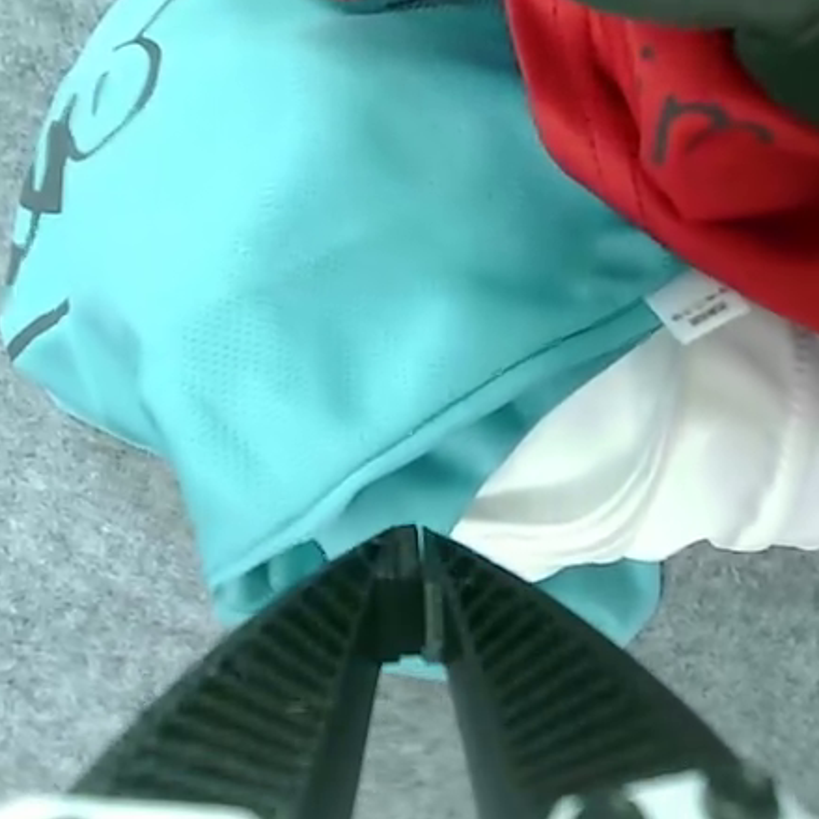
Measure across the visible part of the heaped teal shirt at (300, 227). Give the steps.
True span ≈ 12.7 cm
Endpoints: (115, 4), (497, 463)
Apparent span = √((497 − 115)² + (463 − 4)²) = 597 px
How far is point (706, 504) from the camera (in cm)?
18.4
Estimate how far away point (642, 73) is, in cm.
12.8
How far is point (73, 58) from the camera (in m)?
0.214
